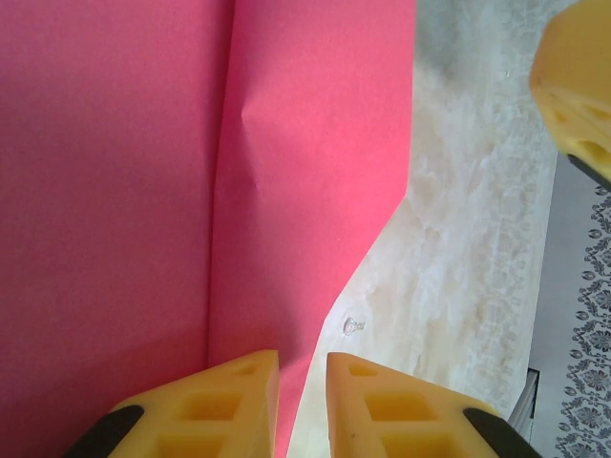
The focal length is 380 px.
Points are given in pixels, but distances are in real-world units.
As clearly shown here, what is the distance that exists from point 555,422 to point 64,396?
72.3cm

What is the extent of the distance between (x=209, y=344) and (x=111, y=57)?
0.061 m

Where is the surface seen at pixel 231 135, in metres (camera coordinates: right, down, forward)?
(-0.015, -0.021, 0.081)

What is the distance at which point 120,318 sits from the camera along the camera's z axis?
69 mm

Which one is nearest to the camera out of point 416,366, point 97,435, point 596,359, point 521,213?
point 97,435

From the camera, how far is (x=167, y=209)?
73 millimetres

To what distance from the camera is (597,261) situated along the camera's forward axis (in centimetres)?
51.5

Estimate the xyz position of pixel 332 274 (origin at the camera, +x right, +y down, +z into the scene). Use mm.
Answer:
(10, 13, 117)

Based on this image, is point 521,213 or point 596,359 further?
point 596,359

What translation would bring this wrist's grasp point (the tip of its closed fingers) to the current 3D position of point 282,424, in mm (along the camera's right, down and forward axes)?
(-6, 21, 14)

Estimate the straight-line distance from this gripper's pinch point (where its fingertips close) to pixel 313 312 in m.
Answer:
0.021

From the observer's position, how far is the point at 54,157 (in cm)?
5.8

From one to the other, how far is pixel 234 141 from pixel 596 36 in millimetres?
69

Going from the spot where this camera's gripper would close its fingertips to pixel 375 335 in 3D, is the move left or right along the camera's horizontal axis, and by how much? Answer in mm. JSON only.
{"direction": "right", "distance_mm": 29}

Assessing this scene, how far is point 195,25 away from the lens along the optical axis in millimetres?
72

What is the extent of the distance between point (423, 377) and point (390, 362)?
0.046 metres

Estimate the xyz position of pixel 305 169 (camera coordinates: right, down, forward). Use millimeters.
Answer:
(1, -17, 99)

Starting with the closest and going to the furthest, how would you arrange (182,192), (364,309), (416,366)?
(182,192) → (364,309) → (416,366)

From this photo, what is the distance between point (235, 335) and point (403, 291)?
9.3 cm

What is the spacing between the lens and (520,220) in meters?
0.333

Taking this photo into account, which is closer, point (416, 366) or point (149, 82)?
point (149, 82)

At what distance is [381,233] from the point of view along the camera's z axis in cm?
14.0

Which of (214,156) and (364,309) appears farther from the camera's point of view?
(364,309)

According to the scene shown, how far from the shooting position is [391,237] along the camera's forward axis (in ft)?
0.481

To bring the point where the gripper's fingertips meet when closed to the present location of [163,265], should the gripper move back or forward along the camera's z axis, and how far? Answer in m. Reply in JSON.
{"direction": "back", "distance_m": 0.019}

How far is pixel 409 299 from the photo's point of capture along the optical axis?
0.547 feet

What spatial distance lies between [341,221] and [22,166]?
3.22 inches
